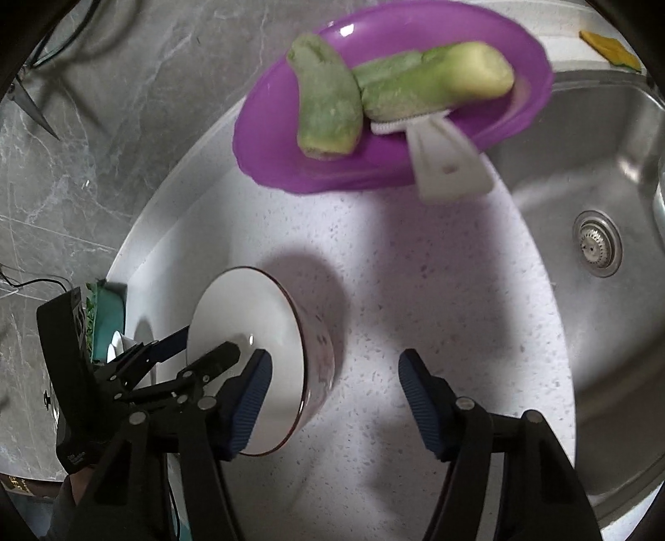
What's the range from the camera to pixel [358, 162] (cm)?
17.5 centimeters
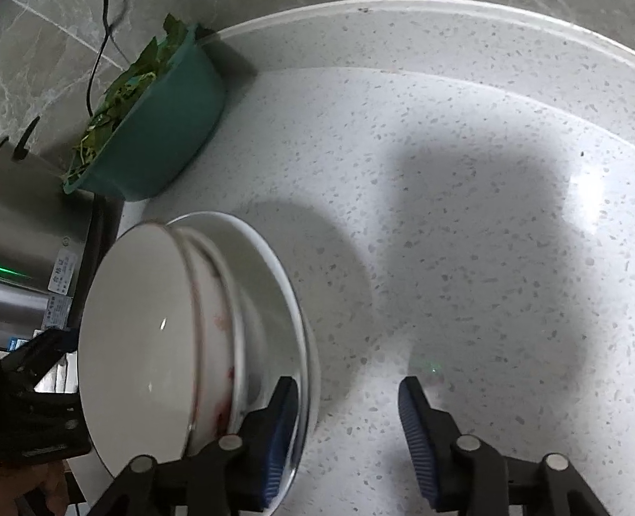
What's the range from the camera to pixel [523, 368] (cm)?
10.1 centimeters
